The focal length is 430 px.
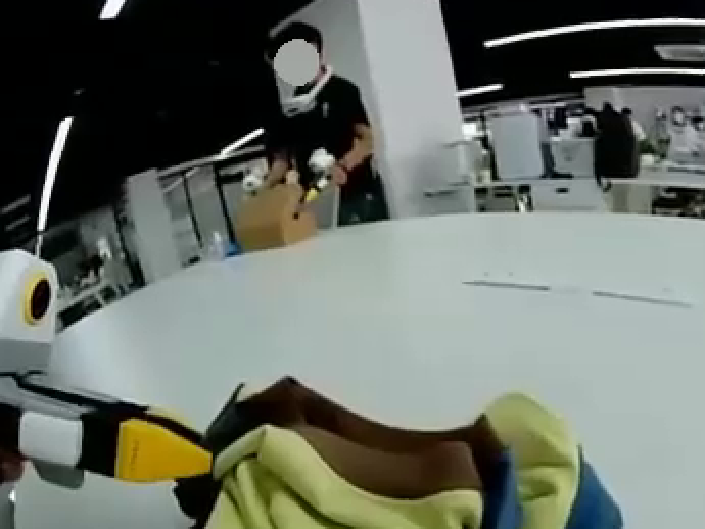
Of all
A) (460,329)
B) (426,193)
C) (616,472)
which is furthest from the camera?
(426,193)

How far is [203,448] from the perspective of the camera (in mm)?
184

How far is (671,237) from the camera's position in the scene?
600 millimetres

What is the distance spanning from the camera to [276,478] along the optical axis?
0.15 m

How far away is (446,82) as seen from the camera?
3475 millimetres

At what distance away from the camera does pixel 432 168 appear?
3042 millimetres

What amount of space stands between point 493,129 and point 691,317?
236.1 centimetres

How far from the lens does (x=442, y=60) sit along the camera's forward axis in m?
3.46

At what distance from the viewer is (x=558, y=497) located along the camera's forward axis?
0.406ft

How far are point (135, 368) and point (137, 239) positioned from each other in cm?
554.5

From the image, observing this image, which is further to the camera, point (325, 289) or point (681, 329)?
point (325, 289)

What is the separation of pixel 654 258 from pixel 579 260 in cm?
11.3

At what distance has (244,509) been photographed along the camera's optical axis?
15.5 centimetres

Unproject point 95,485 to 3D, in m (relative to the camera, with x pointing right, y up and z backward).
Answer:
(-0.222, -0.158, -0.279)

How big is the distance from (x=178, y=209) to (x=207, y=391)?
5.95 meters

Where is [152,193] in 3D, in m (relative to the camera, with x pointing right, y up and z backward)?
(-2.768, 1.141, -5.566)

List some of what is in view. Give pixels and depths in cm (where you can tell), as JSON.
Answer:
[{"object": "garment", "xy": [389, 511], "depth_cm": 12.6}, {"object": "person", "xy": [311, 113]}]

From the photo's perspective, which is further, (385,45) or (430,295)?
(385,45)
